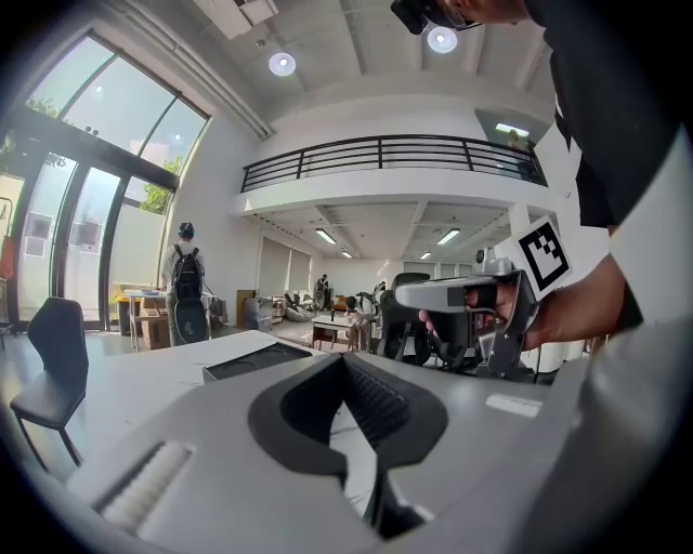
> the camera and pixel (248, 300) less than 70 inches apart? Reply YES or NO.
NO
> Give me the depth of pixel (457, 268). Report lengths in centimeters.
564.8 centimeters
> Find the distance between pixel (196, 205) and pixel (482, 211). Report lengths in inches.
221.8 inches
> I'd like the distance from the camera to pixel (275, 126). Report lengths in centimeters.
323.2 centimeters
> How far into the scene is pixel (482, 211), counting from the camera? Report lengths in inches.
102.3 inches
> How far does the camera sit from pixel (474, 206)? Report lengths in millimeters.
2484 millimeters
